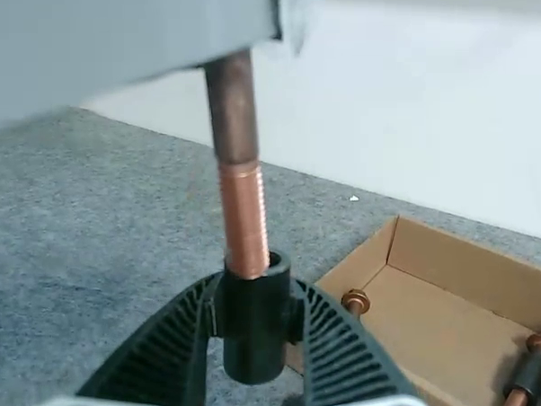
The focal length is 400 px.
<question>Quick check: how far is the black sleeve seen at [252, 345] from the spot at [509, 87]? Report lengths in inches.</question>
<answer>15.3in</answer>
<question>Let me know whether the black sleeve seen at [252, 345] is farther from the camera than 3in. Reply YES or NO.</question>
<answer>YES</answer>
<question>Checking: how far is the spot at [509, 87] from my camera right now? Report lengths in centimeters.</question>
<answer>38.3cm</answer>
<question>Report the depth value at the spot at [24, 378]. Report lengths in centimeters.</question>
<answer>24.8cm</answer>
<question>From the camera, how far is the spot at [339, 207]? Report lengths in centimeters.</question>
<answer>45.6cm</answer>
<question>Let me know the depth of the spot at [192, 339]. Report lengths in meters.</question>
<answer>0.095m</answer>
